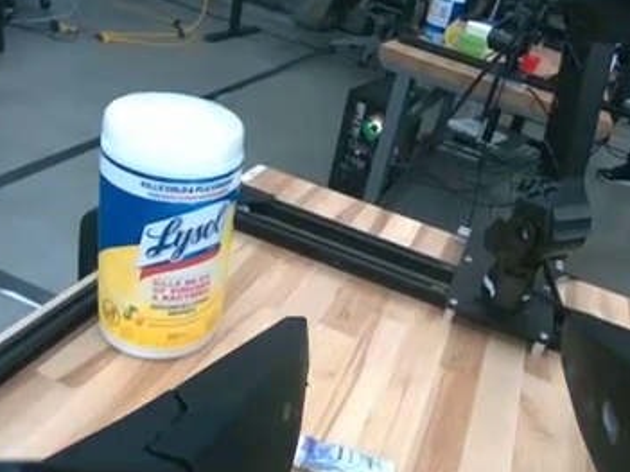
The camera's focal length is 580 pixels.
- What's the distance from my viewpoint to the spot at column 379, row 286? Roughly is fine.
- The spot at column 379, row 286 is at a depth of 0.70 meters.
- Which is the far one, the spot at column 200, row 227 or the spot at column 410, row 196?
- Comparing the spot at column 410, row 196 and the spot at column 200, row 227, the more distant object is the spot at column 410, row 196.
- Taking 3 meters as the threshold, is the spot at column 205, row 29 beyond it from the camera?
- Yes.
